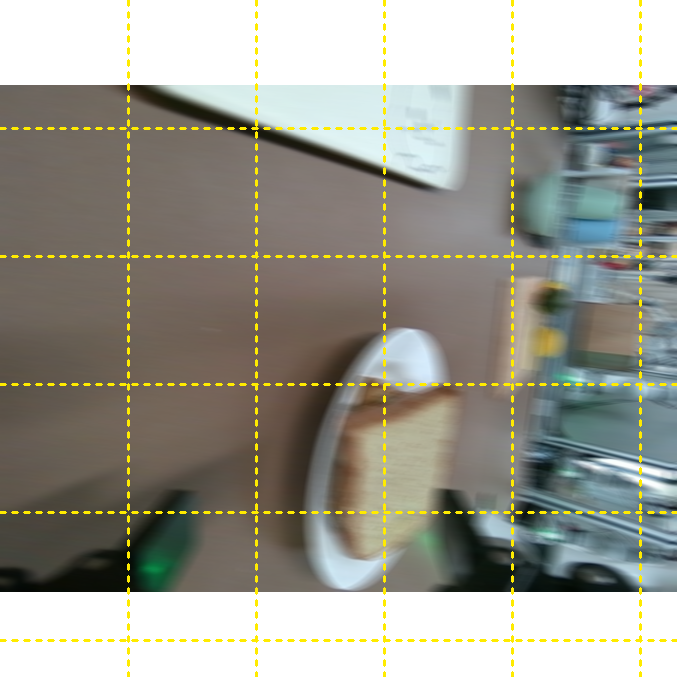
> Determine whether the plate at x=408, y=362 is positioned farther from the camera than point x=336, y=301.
Yes.
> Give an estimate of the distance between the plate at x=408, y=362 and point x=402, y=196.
15.4 cm.
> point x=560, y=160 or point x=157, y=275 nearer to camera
Point x=157, y=275.
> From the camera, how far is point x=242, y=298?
23.3 cm.
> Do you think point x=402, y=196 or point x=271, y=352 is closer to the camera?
Point x=271, y=352.
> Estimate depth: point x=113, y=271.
17.1 cm.
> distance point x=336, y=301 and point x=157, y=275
14.7 cm.
